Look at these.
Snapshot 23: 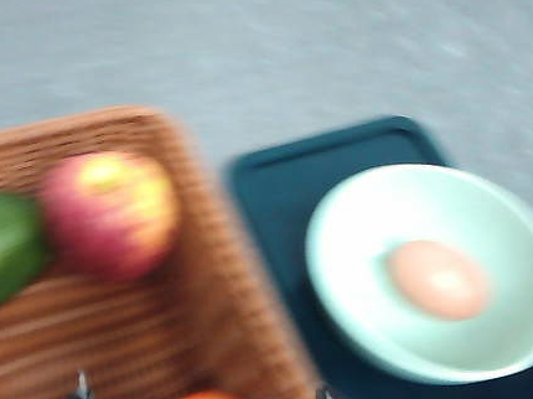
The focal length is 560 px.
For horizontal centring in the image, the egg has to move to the left.
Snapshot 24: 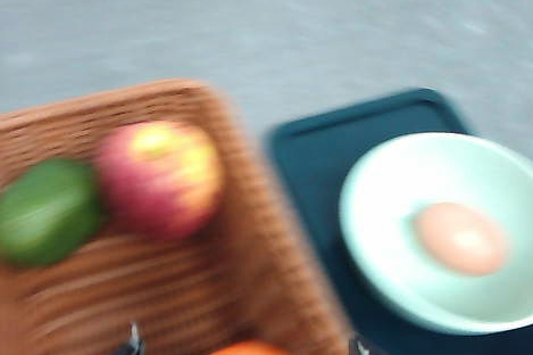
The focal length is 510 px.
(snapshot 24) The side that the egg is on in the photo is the right.
